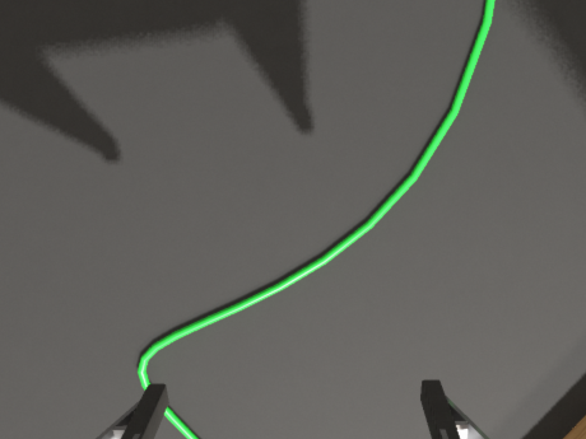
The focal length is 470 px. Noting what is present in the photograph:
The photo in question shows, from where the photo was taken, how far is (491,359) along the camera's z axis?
0.912ft

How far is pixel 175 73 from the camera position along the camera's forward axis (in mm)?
224

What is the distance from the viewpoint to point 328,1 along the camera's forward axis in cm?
22.3

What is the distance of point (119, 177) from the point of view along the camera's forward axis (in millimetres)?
232

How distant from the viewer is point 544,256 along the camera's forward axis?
26.5cm

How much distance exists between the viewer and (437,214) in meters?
0.25

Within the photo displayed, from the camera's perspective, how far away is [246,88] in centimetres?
22.9

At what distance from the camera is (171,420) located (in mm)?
260
